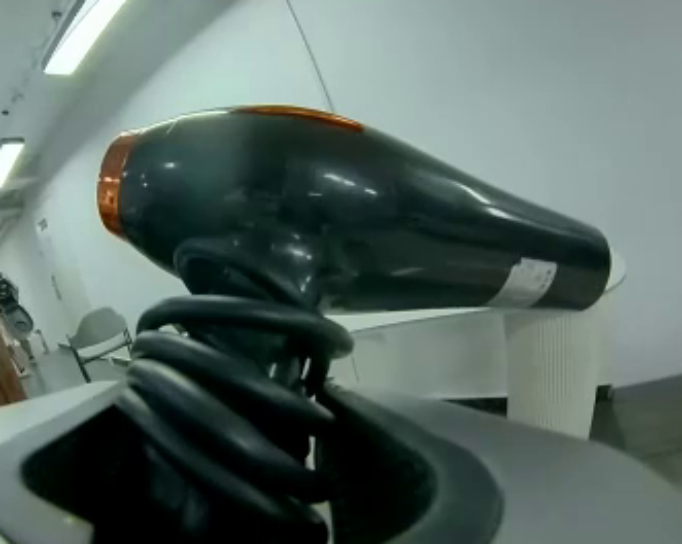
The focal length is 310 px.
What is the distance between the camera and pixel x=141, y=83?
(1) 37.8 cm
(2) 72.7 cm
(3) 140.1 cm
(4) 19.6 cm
(3)
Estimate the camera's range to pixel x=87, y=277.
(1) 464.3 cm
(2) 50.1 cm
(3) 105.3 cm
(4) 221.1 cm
(4)
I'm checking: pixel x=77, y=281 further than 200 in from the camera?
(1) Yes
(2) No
(2)
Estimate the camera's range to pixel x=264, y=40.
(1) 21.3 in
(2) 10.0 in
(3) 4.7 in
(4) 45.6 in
(4)
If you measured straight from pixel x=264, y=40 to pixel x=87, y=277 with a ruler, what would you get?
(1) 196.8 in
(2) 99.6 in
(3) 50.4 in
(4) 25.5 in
(2)
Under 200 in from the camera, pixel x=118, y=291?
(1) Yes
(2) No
(1)
